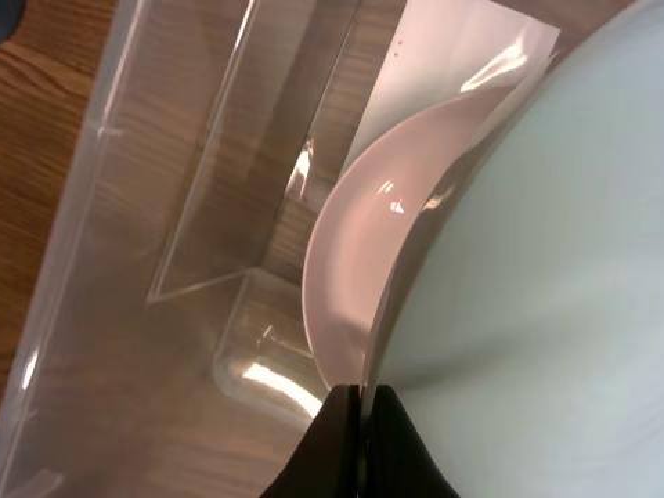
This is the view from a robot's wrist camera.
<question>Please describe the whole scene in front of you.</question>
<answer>Your dark gripper is at the edge of a large pale blue plate or bowl that fills the right side of the view. Behind it, a pink dish and a white rectangular item are in or over a clear plastic container. The container rests on a brown wood-grain surface.</answer>
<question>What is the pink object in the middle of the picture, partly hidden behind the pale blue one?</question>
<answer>A pink plate or shallow bowl</answer>
<question>Say whether the white plate at 361,237 is located less than 0.09m from the camera that shot this. True or false?</question>
<answer>false</answer>
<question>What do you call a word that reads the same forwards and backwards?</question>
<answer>A word that reads the same in both directions is called a palindrome.</answer>
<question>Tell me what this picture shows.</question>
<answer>It shows your dark gripper at the rim of a pale blue dish, with a pink dish, a white item and a clear plastic container on a wood-grain surface.</answer>
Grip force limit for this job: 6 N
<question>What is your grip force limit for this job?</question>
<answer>6 N</answer>
